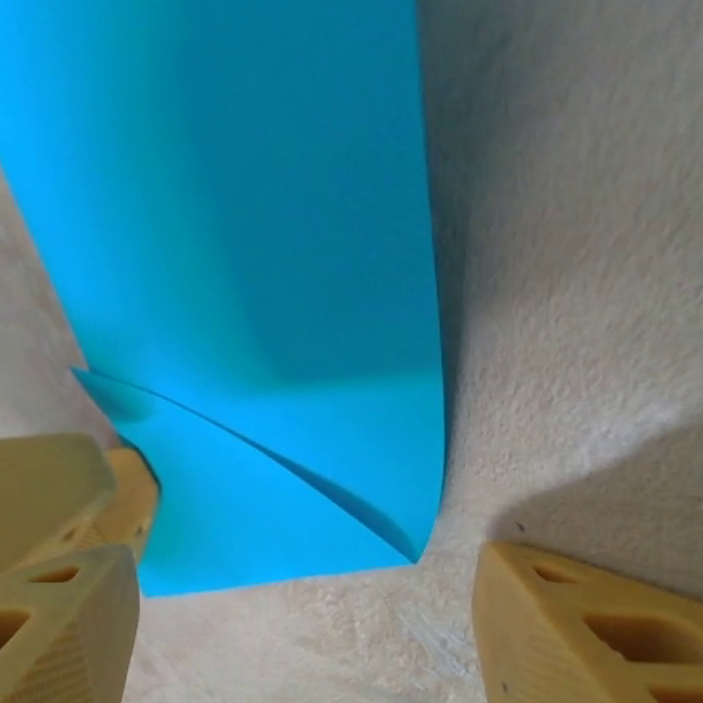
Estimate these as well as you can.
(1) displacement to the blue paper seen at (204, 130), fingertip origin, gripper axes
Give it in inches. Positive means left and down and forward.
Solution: +0.6, -2.3, +0.9
